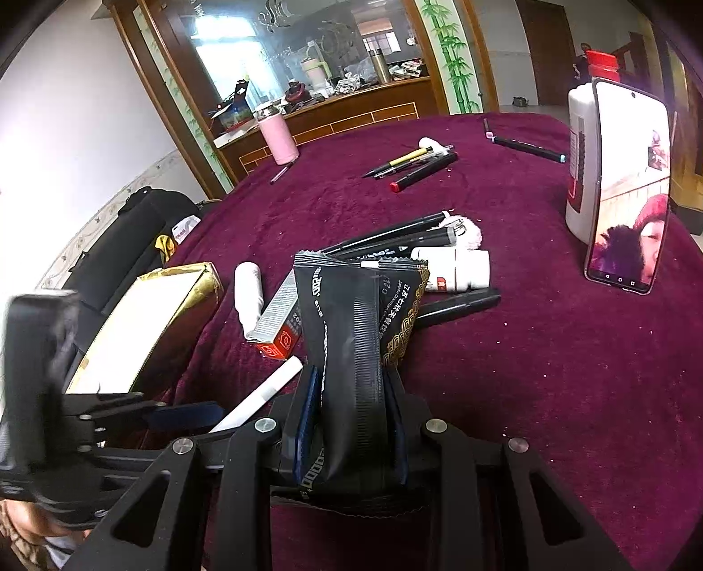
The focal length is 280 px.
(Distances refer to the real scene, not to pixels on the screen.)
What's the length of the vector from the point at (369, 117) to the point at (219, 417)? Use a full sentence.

The distance of the point at (369, 117) from the point at (219, 417) is about 1.298 m.

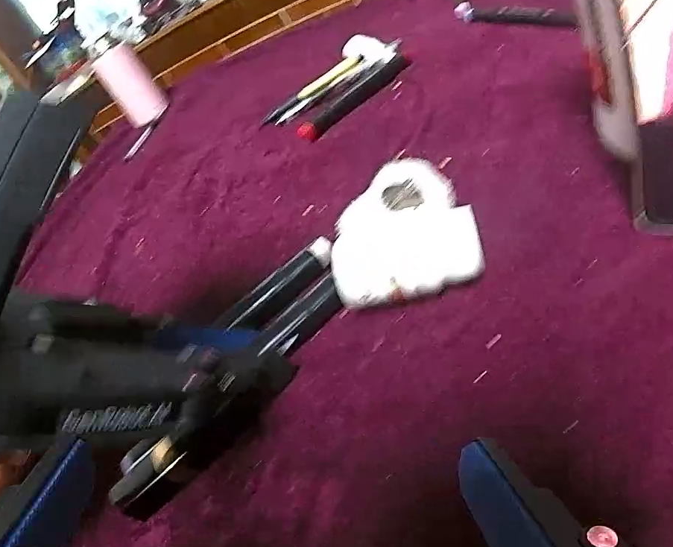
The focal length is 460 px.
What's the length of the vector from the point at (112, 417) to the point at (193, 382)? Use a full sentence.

The distance of the point at (112, 417) from the point at (193, 382) is about 0.032 m.

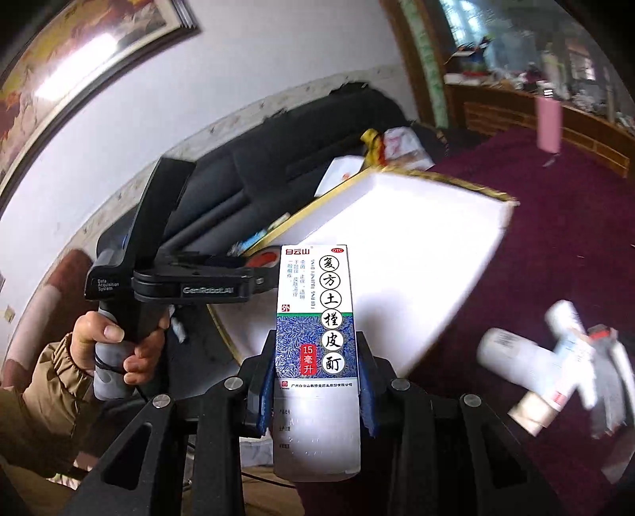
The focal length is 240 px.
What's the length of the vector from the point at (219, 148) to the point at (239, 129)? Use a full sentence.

The distance of the point at (219, 148) from the point at (239, 129) is about 0.189 m.

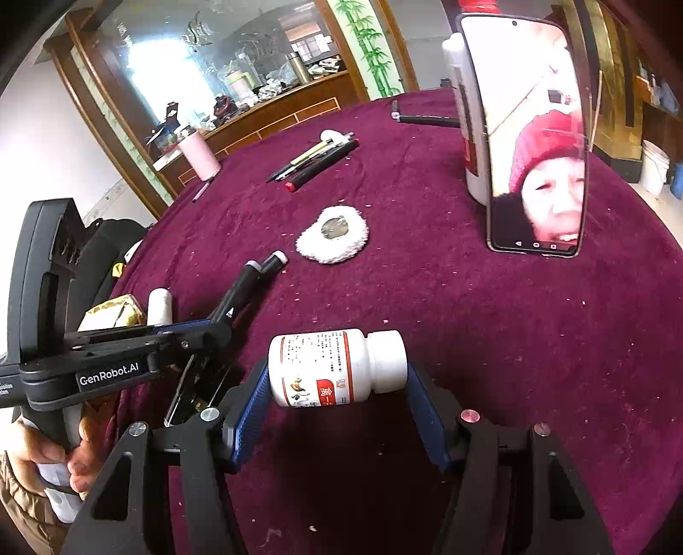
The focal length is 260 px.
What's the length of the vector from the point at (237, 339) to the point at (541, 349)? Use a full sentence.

The distance of the point at (237, 339) from the point at (541, 349) is about 0.220 m.

